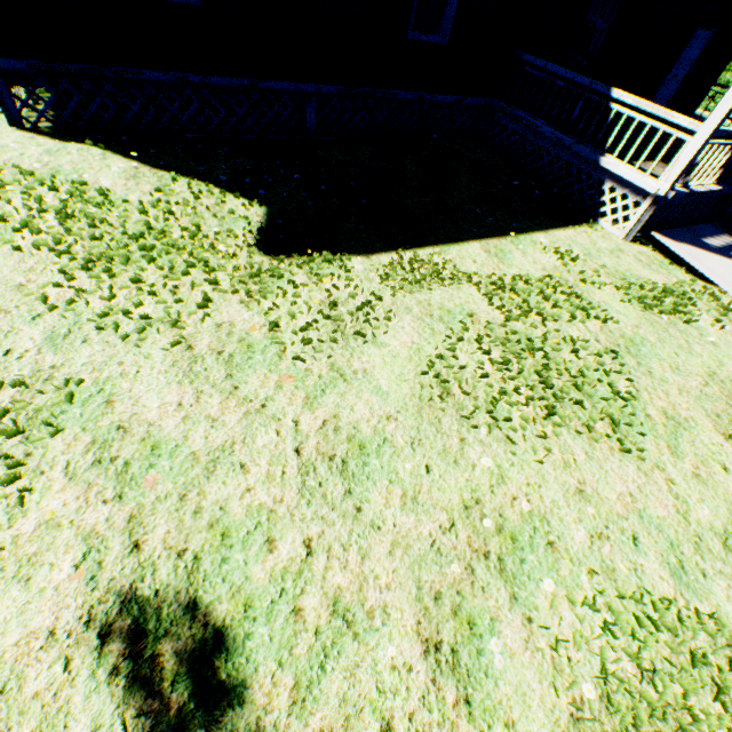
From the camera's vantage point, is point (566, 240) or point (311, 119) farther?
point (311, 119)

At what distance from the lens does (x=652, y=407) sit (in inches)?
161

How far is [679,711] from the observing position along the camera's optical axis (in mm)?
2391

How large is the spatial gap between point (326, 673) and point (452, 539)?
3.95ft

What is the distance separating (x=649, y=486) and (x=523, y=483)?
1.28 meters

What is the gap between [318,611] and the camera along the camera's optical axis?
93.7 inches

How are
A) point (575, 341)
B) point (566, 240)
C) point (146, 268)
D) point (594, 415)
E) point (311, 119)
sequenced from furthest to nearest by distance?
point (311, 119) → point (566, 240) → point (575, 341) → point (146, 268) → point (594, 415)

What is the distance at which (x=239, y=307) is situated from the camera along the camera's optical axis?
13.1 feet

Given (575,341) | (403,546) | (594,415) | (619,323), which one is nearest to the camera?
(403,546)

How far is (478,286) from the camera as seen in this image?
5.31 m

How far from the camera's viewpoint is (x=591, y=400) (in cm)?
397

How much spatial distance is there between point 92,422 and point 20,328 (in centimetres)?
133

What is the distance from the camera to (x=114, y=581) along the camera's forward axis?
2268 mm

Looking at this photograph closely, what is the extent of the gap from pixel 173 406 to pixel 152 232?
8.82 ft

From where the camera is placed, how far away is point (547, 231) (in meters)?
7.23

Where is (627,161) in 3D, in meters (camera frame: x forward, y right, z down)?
(7.94, 5.67, -4.43)

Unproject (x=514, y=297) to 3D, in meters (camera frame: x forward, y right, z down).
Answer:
(4.98, 2.02, -0.93)

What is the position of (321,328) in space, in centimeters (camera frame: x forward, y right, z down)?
(398, -48, -40)

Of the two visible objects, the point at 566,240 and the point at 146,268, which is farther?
the point at 566,240

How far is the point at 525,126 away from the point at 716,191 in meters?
4.22

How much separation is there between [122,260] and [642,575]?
572cm

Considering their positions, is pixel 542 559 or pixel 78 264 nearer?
pixel 542 559

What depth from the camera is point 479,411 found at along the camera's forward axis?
356 centimetres
